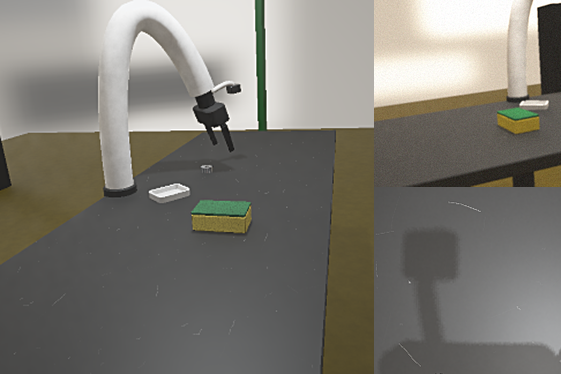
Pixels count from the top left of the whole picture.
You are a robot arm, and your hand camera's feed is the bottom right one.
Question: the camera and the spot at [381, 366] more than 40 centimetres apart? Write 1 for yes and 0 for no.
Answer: 0

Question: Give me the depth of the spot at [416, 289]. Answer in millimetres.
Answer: about 231 millimetres

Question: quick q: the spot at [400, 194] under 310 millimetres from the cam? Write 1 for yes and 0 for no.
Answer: 1

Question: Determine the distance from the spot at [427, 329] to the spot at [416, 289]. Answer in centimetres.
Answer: about 3.8 centimetres

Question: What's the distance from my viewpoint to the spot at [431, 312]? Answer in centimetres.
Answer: about 22.6 centimetres

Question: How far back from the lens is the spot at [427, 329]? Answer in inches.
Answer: about 8.8 inches

